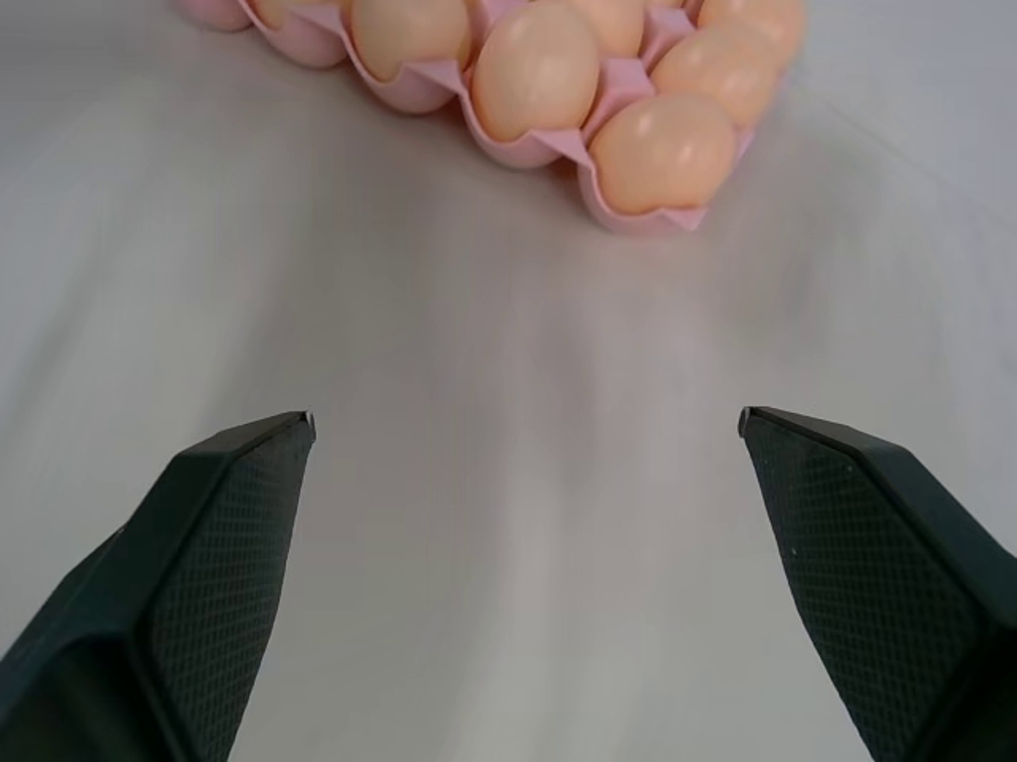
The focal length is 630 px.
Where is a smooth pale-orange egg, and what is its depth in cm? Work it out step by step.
Pixel: (665, 151)
Endpoints: (594, 161), (736, 144)
Span in the image = sqrt((736 - 594)**2 + (161 - 144)**2) = 143 px
Real span ~ 4.6 cm
Depth = focal length * real span / span in the image = 630 * 4.6 / 143 = 20.3 cm
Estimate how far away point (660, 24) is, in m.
0.226
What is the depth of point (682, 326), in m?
0.213
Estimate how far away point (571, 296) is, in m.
0.209
